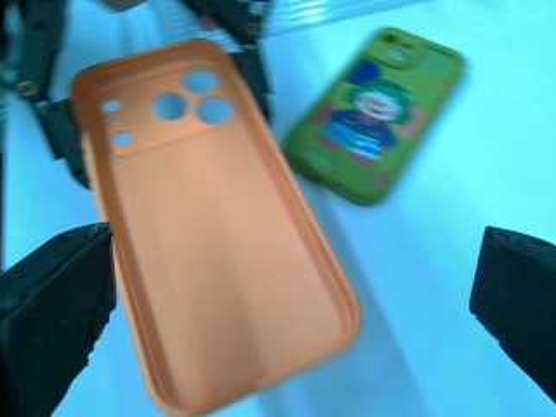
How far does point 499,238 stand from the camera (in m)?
0.083

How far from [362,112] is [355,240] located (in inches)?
3.61

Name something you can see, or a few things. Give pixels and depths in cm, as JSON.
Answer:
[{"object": "orange phone case", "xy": [209, 226], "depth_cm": 15.0}]

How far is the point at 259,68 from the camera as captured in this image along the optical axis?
0.174 meters

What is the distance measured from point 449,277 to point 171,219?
160mm

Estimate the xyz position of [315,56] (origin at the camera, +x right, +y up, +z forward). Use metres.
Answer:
(0.029, 0.120, 0.301)

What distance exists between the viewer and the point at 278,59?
0.982ft

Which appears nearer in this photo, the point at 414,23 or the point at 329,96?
the point at 329,96

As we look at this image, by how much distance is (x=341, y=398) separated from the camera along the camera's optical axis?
19.0cm

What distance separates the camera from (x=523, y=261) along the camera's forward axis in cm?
7.7

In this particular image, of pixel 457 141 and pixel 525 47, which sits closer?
pixel 457 141

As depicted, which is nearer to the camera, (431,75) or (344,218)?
(344,218)

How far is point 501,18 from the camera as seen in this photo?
0.323 m

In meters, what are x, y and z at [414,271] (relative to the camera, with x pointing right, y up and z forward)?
(0.078, -0.036, 0.221)

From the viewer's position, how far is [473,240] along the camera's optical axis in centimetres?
23.1

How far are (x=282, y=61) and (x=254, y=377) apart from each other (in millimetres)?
242

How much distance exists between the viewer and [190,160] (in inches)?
6.41

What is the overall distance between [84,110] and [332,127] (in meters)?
0.154
